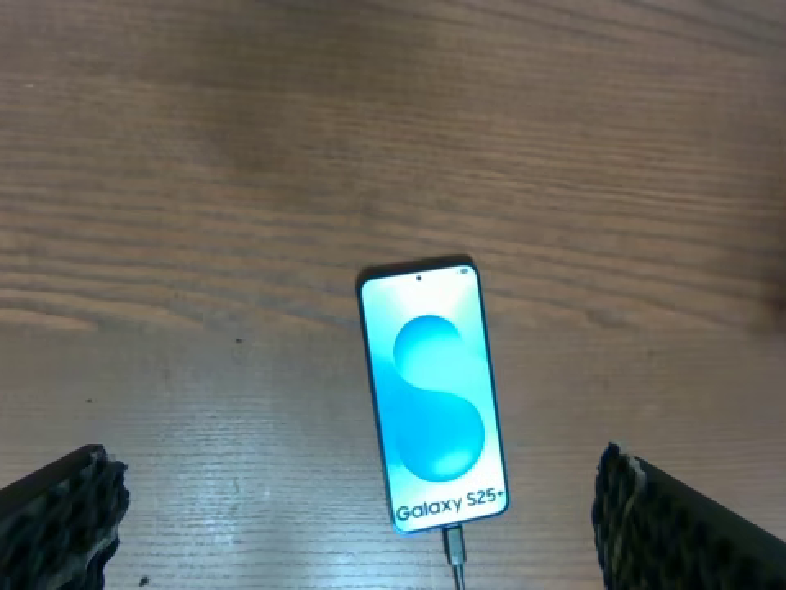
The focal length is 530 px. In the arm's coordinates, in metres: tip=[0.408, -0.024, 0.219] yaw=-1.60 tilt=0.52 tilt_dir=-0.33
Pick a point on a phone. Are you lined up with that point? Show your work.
Phone: at (431, 377)
Spot straight below the gripper: (298, 364)
Offset right in the image ~ 0.078 m
Offset up in the image ~ -0.008 m
Image right, in the arm's axes = (cos(yaw), sin(yaw)) = (cos(-1.60), sin(-1.60)) = (-0.029, -1.000)
Image up, in the arm's axes = (-sin(yaw), cos(yaw)) = (1.000, -0.029)
Move = offset right * image right + offset up * image up = 0.078 * (-0.029, -1.000) + (-0.008) * (1.000, -0.029) = (-0.010, -0.078) m
New position = tip + move = (0.408, -0.024) + (-0.010, -0.078) = (0.398, -0.102) m
Length of the move = sqrt((-0.010)**2 + (-0.078)**2) = 0.079 m
Lined up (within 0.02 m)? 0.079 >= 0.02, so no
